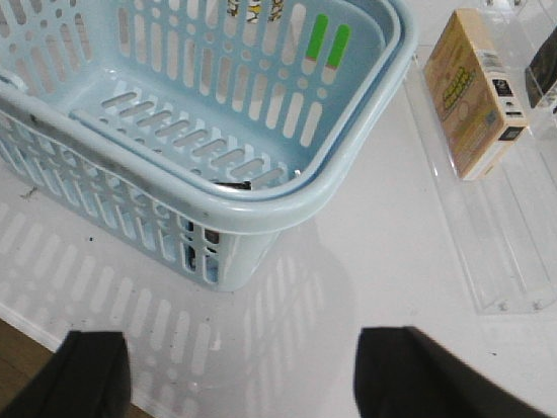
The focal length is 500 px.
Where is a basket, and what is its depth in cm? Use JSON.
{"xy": [192, 127], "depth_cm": 50.5}
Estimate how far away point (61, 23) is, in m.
0.45
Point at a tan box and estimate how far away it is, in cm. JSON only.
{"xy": [481, 115], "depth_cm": 46.4}
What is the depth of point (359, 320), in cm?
42.5
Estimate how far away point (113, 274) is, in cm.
42.4
